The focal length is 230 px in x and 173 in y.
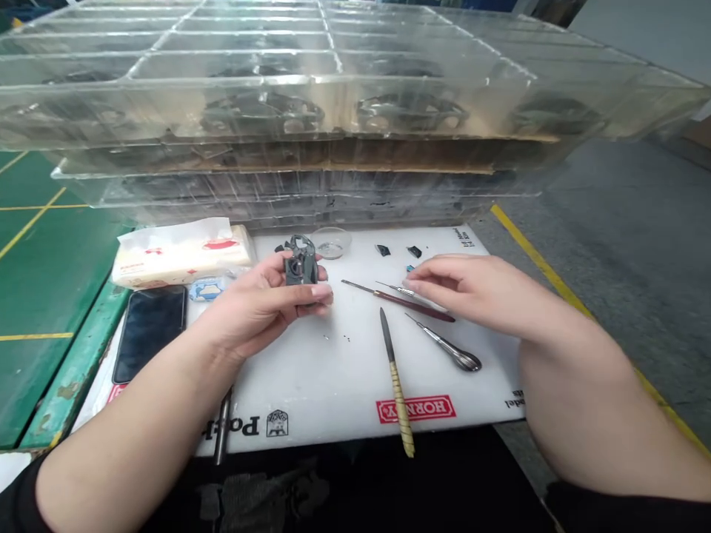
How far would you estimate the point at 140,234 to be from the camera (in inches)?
10.70

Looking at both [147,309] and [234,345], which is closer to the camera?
[234,345]

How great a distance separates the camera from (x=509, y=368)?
0.325 m

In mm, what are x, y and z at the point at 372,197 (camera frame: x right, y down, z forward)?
(21, -124, 324)

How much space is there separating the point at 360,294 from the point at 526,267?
1.421m

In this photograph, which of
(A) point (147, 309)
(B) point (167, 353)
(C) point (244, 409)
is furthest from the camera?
(A) point (147, 309)

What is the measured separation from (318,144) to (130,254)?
1.009 feet

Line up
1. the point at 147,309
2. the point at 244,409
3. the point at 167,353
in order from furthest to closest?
the point at 147,309, the point at 244,409, the point at 167,353

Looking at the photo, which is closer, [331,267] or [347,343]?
[347,343]

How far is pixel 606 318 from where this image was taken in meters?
1.406

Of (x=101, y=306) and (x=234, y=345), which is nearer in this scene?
(x=234, y=345)

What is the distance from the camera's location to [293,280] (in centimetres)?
25.5

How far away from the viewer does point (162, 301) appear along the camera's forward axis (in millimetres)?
302

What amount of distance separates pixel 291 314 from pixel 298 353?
3.42 inches

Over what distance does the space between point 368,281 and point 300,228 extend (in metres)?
0.185

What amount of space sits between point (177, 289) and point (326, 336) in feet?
0.792

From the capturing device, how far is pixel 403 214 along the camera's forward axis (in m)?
0.431

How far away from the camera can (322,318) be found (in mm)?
331

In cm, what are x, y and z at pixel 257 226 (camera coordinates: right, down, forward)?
(-16.6, -8.8, 37.7)

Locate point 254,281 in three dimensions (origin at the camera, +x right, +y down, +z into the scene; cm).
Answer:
(-10.1, 2.0, 22.2)

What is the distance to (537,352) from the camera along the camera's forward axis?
242 mm

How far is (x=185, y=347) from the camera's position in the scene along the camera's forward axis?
0.184 m

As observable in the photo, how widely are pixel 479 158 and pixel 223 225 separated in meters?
0.330
